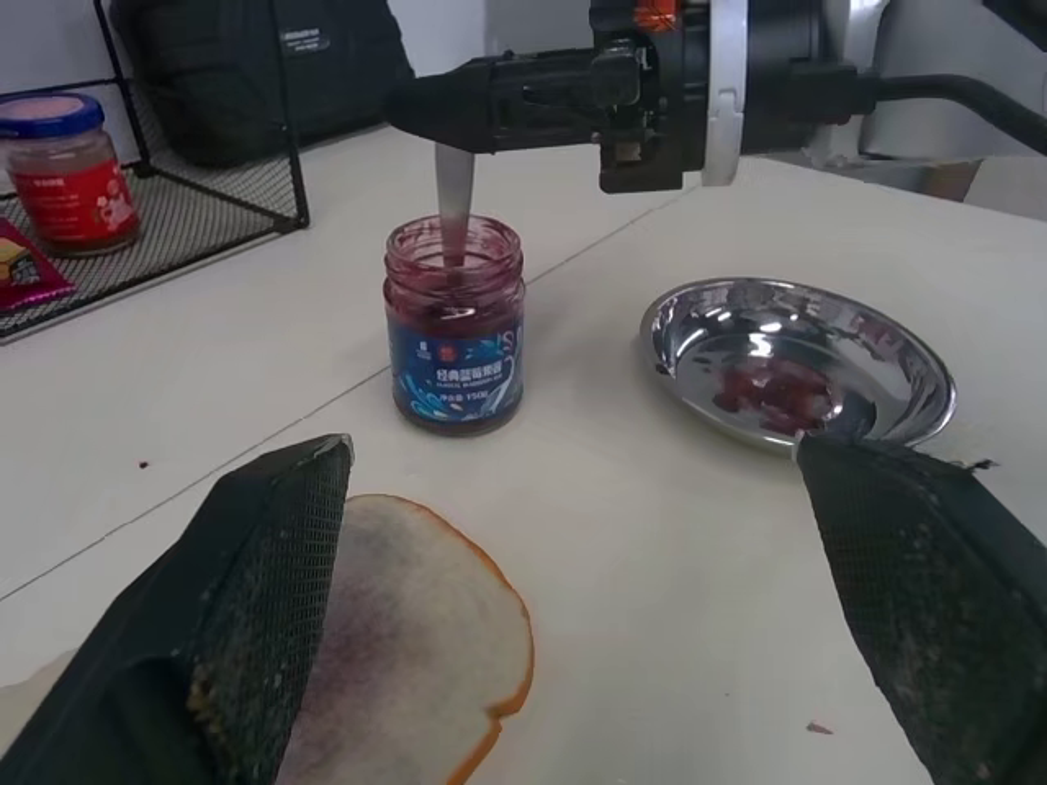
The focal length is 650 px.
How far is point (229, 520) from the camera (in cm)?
6.8
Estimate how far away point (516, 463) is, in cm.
26.7
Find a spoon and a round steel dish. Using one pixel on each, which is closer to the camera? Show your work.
Spoon: pixel (453, 192), depth: about 24.7 cm
Round steel dish: pixel (894, 334), depth: about 31.2 cm
Comparison: 24.7 < 31.2
Closer to the camera: spoon
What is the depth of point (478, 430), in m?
0.27
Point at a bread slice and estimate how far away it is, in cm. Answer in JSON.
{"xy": [411, 622], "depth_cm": 19.1}
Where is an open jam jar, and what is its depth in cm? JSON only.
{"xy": [457, 327], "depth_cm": 24.2}
